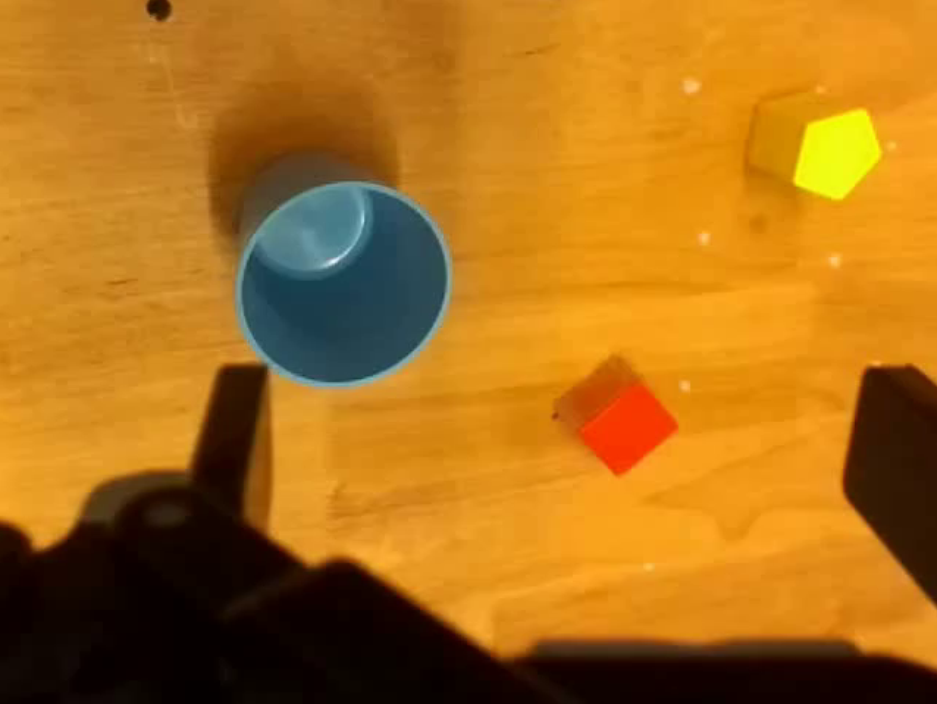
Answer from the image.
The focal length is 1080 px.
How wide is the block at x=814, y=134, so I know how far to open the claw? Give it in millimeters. 56 mm
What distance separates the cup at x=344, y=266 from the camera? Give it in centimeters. 48.0 cm
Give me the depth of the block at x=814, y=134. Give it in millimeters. 469 mm
